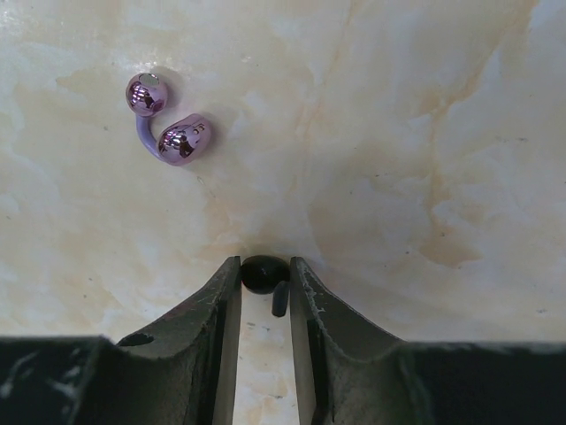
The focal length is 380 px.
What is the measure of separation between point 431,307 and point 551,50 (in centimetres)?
9.6

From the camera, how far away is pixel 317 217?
13.9 cm

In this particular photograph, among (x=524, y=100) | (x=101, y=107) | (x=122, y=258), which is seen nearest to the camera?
(x=524, y=100)

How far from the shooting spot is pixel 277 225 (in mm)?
143

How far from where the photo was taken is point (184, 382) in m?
0.050

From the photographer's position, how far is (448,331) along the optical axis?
0.157m

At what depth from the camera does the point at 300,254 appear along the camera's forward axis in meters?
0.148

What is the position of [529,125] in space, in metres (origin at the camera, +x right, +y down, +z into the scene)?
(0.072, -0.026, 0.113)

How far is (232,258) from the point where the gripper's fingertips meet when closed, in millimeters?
15

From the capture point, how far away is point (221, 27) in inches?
4.39

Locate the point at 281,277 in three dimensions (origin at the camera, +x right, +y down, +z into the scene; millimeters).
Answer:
(-1, 25, 149)

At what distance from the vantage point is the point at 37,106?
13.3 centimetres

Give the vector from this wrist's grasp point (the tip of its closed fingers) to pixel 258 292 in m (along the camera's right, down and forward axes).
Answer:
(-0.003, 0.010, 0.003)

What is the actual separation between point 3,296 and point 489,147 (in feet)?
0.741

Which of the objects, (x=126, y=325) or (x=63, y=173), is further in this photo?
(x=126, y=325)

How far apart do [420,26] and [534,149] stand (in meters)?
0.051

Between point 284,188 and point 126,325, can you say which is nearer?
point 284,188

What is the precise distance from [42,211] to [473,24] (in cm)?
16.8

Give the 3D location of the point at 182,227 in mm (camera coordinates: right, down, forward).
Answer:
(-40, 6, 151)

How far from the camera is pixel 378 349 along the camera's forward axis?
0.068 m

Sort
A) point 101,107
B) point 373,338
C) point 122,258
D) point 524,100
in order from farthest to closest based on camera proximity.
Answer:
1. point 122,258
2. point 101,107
3. point 524,100
4. point 373,338

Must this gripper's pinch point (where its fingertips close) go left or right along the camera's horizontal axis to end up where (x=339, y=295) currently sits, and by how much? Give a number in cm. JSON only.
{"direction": "right", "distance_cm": 2.9}

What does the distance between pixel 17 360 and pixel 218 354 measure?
0.175 feet

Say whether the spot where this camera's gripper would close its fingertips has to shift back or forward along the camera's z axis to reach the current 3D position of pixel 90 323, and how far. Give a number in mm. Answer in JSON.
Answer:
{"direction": "forward", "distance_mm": 41}

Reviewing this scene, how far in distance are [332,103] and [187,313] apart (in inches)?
2.92

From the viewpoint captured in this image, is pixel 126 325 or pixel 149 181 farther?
pixel 126 325

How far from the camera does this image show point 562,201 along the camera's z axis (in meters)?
0.123
